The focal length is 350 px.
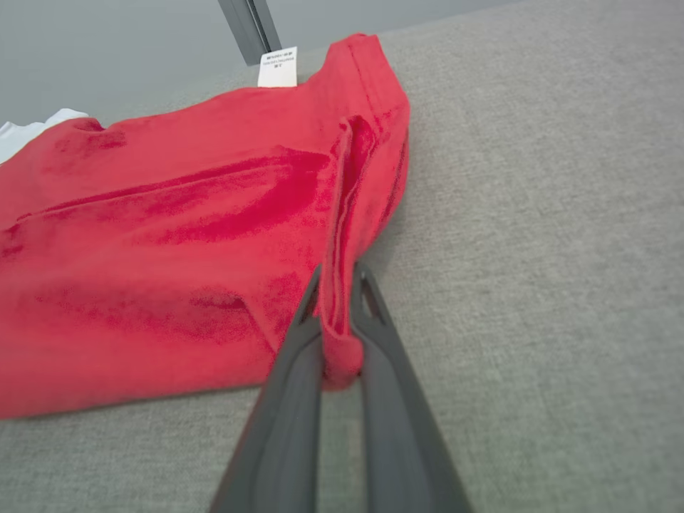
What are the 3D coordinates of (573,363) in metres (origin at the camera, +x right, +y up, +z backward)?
(0.068, -0.031, -0.100)

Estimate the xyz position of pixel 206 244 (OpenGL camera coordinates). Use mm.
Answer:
(-57, 5, -145)

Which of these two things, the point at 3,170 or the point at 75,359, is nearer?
the point at 75,359

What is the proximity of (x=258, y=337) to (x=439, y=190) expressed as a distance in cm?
9.2

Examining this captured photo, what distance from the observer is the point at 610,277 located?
0.111 m

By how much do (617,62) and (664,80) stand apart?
2.5cm

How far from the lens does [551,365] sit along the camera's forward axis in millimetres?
100

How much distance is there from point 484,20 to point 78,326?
30.3cm

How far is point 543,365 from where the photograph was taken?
10.1 cm

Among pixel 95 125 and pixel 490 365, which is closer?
pixel 490 365

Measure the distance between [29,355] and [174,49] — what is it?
1.766 ft

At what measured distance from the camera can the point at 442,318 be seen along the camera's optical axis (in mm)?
114

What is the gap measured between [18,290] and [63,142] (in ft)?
0.383

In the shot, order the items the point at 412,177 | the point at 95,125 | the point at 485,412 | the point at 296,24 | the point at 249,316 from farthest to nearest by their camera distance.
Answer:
the point at 296,24 → the point at 95,125 → the point at 412,177 → the point at 249,316 → the point at 485,412

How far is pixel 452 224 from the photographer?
13.4 cm

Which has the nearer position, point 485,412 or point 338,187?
point 485,412

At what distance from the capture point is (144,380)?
4.65 inches

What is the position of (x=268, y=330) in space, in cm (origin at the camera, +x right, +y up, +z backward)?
(-2.5, -2.5, -11.6)

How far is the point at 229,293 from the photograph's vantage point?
123 mm

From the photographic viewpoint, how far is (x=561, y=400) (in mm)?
95

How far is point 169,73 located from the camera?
543 millimetres

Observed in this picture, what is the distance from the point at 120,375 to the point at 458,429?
112mm

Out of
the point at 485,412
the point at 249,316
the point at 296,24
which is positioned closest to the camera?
the point at 485,412
